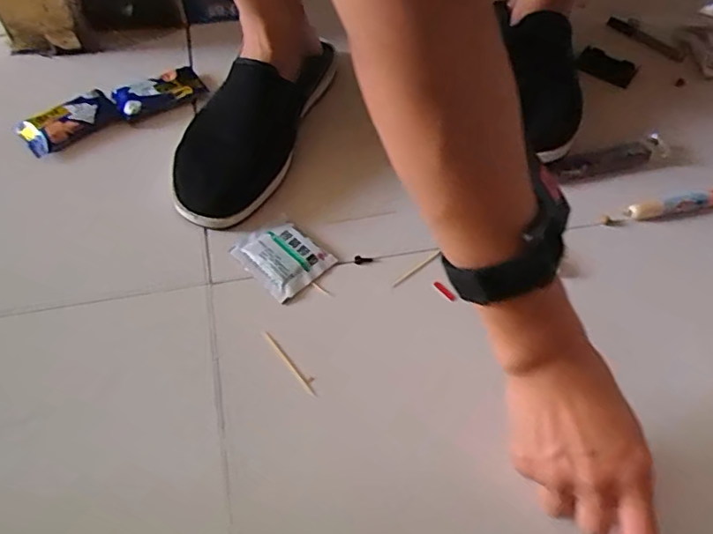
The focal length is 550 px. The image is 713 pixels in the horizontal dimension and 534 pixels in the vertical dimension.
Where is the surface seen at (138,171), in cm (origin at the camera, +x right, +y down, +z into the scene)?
(-19.8, -8.7, 49.4)

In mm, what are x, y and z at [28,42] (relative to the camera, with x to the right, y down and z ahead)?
(-335, -229, 551)

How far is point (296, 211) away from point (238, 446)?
0.20 meters

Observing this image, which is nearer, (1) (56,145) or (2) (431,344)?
(2) (431,344)

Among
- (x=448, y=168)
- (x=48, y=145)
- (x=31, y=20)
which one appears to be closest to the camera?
(x=448, y=168)

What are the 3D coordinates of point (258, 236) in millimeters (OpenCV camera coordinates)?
(-80, -25, 445)

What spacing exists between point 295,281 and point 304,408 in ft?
0.32

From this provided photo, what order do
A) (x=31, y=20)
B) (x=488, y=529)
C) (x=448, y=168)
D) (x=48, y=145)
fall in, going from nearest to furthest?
1. (x=448, y=168)
2. (x=488, y=529)
3. (x=48, y=145)
4. (x=31, y=20)

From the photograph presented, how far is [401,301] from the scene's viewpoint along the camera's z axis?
0.43 m

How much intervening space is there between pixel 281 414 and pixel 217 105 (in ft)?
0.88

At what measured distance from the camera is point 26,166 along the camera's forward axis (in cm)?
47.2

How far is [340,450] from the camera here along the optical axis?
407mm

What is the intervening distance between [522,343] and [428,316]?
0.14 metres

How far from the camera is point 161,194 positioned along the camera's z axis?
0.51 m

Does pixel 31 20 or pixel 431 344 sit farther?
pixel 31 20

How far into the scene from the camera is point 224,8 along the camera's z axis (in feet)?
1.99

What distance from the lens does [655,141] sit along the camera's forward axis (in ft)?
1.72

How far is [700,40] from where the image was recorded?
62.2 cm

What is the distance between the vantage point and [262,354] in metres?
0.41

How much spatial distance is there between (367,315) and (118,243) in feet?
0.73

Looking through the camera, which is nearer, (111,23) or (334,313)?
(334,313)

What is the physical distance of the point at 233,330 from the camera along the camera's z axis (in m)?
0.41

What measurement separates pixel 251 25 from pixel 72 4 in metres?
0.21
